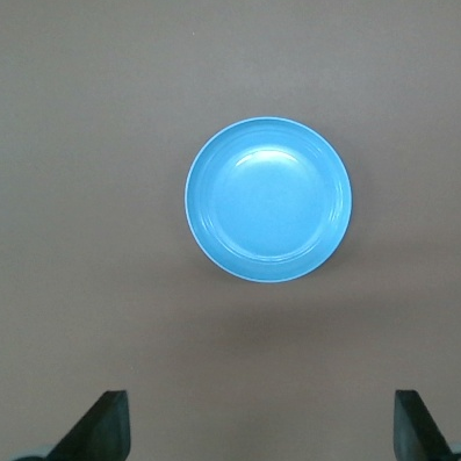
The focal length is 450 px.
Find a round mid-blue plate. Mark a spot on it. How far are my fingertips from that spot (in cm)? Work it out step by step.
Where the fingertips would meet: pixel (263, 400), depth ≈ 16.4 cm
Round mid-blue plate: pixel (268, 196), depth ≈ 55.2 cm
Forward = object depth − fingertip depth = 55.2 − 16.4 = 38.8 cm
Right of the fingertips ≈ -1.8 cm
Down from the fingertips ≈ -10.3 cm
Total distance = √(forward² + right² + down²) = √(38.8² + (-1.8)² + (-10.3)²) = 40.2 cm
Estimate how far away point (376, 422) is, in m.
0.61
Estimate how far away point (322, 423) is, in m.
0.61
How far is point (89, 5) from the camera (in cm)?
52.1
